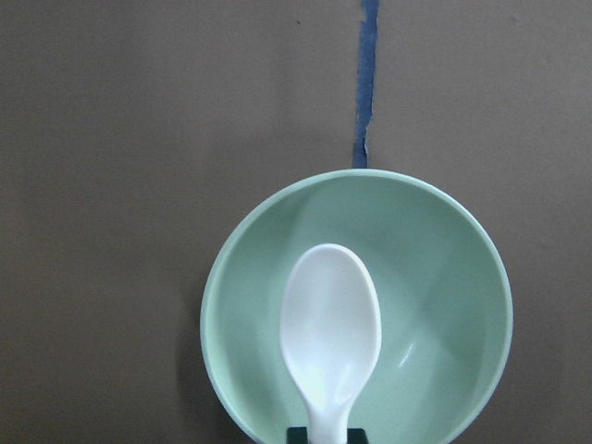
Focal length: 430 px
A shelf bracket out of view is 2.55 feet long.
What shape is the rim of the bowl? Round, roughly circular
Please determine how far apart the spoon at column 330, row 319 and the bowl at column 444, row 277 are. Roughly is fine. 0.08 m.
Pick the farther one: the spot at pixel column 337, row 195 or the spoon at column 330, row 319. The spot at pixel column 337, row 195.
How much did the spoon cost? The photo can't show what the spoon cost, so I can't tell.
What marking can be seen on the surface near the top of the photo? A strip of blue runs along the surface, with a slightly ragged edge.
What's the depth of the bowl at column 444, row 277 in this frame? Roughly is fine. 0.22 m.
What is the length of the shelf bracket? 2.55 feet
